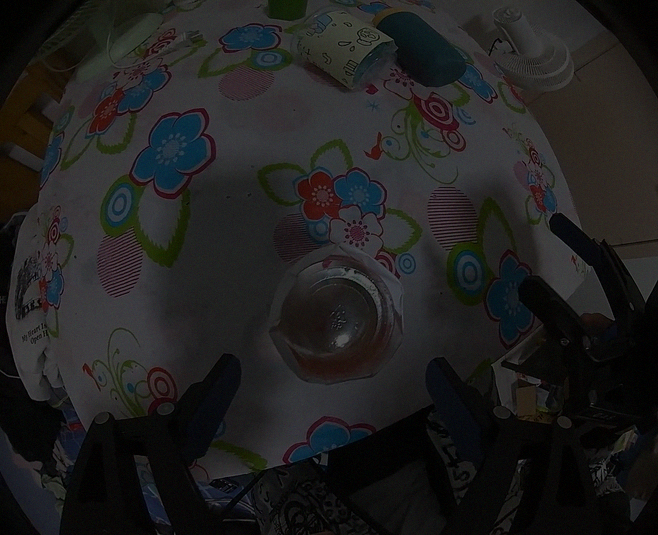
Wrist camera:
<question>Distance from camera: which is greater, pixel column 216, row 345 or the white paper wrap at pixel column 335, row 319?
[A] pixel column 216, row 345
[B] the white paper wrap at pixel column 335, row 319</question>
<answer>A</answer>
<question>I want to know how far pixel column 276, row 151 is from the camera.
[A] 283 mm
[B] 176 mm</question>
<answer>B</answer>
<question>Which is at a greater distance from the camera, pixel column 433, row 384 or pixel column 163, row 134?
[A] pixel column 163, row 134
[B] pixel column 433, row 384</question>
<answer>A</answer>
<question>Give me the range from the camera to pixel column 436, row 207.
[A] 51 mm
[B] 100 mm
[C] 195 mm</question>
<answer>C</answer>
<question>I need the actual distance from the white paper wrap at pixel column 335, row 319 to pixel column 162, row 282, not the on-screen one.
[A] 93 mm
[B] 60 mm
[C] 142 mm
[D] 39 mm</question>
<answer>C</answer>
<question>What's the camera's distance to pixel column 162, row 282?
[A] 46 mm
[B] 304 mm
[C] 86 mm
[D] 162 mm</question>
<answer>D</answer>
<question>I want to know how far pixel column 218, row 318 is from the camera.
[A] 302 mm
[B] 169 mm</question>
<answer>B</answer>
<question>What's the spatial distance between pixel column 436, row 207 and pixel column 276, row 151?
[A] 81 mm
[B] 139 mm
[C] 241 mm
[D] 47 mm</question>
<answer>B</answer>
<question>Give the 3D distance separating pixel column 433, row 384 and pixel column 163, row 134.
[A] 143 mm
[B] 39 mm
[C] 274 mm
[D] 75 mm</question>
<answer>C</answer>
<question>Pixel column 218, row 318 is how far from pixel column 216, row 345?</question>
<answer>20 mm</answer>
